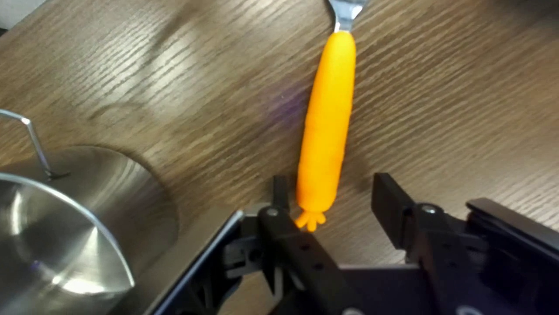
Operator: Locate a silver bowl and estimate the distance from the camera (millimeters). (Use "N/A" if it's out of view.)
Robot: (130, 187), 155mm
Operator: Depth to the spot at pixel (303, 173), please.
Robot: Approx. 168mm.
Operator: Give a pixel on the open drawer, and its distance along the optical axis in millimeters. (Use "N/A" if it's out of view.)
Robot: N/A
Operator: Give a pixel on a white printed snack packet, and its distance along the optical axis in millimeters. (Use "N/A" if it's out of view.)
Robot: N/A
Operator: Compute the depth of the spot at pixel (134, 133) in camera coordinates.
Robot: Approx. 168mm.
